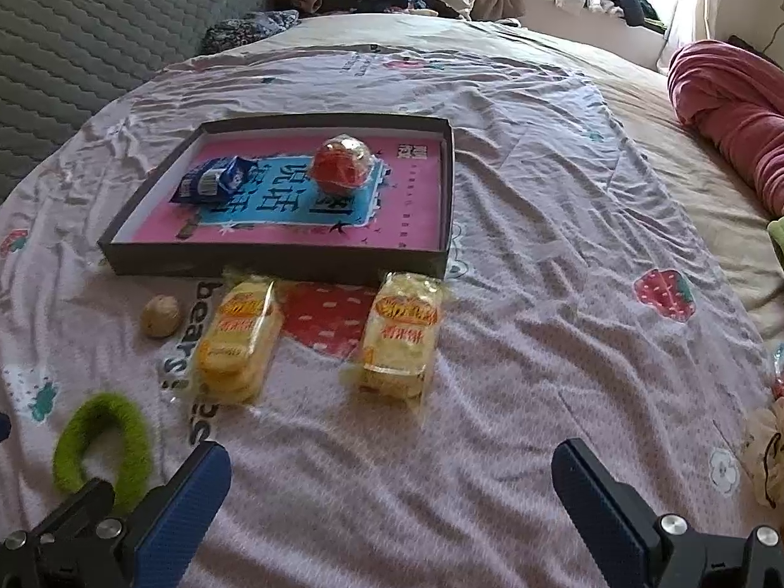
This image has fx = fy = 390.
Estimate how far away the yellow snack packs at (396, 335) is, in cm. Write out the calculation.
Real size ≈ 4.1 cm
Opposite edges: (364, 326), (435, 346)
Apparent size = √((435 − 364)² + (346 − 326)²) = 74 px
Distance = focal length × real size ÷ apparent size = 390 × 4.1 ÷ 74 = 21.6 cm
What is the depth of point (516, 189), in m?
0.342
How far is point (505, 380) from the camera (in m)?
0.221
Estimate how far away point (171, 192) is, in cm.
35.0
